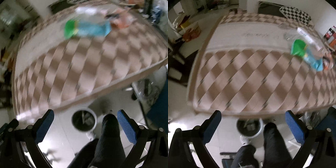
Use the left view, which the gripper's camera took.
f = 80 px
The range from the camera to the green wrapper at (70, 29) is 262 mm.
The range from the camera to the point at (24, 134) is 49 mm.
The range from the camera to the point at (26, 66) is 359 mm.
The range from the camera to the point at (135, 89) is 478 mm.
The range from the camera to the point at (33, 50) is 373 mm.
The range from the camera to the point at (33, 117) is 319 mm.
